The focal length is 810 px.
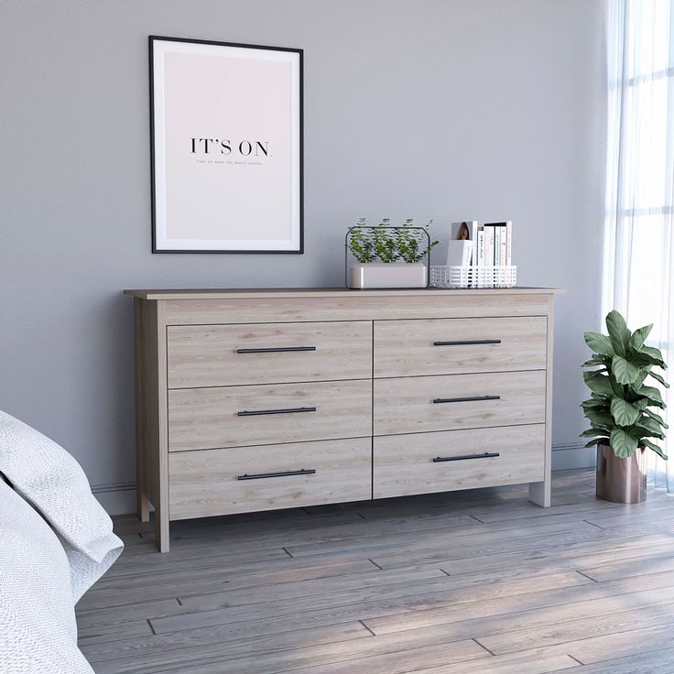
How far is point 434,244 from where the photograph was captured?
3305 mm

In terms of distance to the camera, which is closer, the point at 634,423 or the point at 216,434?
the point at 216,434

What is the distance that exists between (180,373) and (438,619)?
1111mm

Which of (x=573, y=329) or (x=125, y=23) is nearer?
(x=125, y=23)

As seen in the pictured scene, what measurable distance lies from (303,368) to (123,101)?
3.95 feet

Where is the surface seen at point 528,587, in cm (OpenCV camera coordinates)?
(57, 74, 240)

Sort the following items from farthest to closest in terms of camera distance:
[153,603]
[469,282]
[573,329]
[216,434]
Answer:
1. [573,329]
2. [469,282]
3. [216,434]
4. [153,603]

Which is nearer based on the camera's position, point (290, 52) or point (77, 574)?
point (77, 574)

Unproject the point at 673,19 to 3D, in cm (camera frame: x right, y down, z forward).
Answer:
(138, -130, 332)

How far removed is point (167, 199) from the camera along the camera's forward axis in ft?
10.1

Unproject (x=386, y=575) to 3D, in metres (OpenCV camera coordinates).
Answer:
(0.15, 0.74, 2.50)

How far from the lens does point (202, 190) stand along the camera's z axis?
10.2 ft

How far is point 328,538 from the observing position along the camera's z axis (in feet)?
9.41

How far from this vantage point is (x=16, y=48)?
284 cm

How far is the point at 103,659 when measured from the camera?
195cm

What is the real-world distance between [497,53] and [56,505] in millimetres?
2722

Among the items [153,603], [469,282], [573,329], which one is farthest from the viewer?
[573,329]

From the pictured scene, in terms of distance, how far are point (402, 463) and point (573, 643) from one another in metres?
1.01

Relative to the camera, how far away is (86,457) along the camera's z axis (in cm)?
306

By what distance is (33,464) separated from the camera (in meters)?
1.76

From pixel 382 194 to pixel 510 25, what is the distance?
964mm

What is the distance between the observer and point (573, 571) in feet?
8.30

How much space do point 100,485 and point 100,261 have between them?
854 mm
